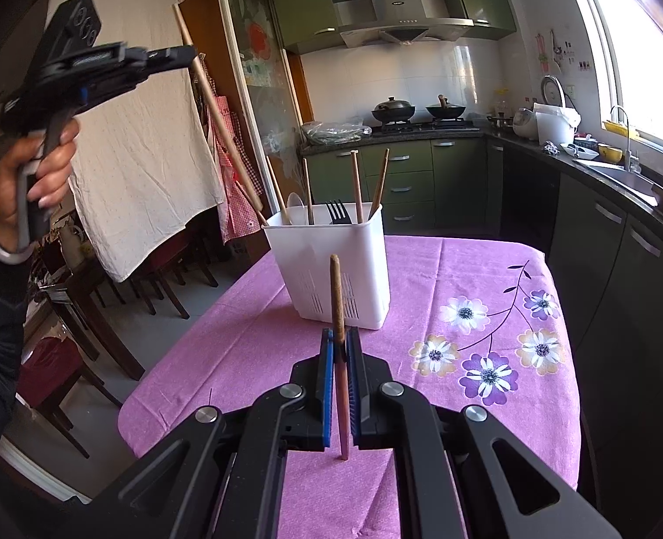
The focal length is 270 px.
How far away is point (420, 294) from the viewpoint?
39.3 centimetres

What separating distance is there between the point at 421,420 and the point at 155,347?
6.484 ft

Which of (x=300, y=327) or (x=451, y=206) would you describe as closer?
(x=300, y=327)

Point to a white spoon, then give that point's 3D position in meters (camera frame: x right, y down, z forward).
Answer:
(296, 202), at (-0.048, -0.093, 0.362)

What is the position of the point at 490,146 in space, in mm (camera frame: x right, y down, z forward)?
(1003, -781, 1363)

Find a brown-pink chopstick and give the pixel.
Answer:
[336,291]

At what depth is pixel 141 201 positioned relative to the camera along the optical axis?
0.86m

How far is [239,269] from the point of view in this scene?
7.020 feet

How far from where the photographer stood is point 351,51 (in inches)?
65.24

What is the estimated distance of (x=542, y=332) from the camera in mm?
266

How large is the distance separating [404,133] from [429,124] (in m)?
0.31

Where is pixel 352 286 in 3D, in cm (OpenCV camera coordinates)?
(2.5, 2.0, 31.8)

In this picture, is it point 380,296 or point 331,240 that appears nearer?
point 331,240

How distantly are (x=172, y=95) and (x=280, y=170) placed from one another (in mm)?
764

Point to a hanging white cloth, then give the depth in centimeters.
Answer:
(137, 160), 81.2 centimeters

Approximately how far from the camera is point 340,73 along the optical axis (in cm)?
178.1

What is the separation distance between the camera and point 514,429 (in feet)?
0.61

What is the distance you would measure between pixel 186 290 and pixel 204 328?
192.9cm

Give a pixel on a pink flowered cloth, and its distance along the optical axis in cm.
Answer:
(491,335), 29.3 cm

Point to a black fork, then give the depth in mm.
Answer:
(338, 213), 336 mm

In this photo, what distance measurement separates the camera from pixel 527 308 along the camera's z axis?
30.8cm

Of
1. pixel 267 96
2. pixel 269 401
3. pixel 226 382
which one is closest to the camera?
pixel 269 401

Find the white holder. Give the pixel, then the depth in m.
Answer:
[307,255], 0.318 m
